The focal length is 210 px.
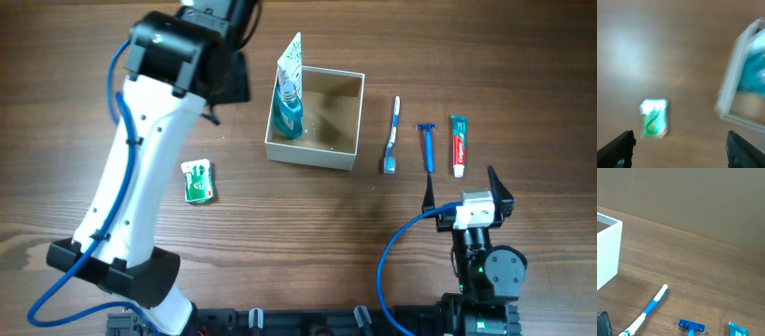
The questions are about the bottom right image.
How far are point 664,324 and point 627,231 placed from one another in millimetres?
289

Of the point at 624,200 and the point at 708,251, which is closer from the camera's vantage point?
the point at 708,251

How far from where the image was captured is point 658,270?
438 millimetres

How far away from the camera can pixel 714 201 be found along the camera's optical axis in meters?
0.573

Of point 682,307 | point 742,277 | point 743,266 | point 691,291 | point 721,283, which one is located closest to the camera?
point 682,307

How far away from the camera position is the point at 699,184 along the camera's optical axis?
22.05 inches

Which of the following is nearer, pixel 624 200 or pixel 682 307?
pixel 682 307

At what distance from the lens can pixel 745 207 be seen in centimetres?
56.5

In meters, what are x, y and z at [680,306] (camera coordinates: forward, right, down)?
(0.362, 0.000, 0.091)

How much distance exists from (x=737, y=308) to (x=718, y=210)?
0.971 ft

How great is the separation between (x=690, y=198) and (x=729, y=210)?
0.371ft

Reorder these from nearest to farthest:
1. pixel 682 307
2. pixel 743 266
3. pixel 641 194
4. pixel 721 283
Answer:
1. pixel 682 307
2. pixel 721 283
3. pixel 743 266
4. pixel 641 194

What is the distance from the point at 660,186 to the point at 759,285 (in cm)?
36.1

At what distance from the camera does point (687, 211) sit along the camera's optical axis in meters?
0.602

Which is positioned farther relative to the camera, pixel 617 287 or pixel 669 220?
pixel 669 220

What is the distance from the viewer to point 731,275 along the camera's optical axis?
476 mm

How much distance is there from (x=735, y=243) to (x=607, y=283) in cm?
38.0

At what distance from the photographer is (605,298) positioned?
34.9 cm

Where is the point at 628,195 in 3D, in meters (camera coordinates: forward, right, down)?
(0.614, -0.142, -0.155)

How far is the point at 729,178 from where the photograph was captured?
1.762ft

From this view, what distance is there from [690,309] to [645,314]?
0.077m

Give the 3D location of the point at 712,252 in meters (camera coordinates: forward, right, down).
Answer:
(0.550, 0.082, 0.003)

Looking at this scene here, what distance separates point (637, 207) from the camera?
2.050 feet
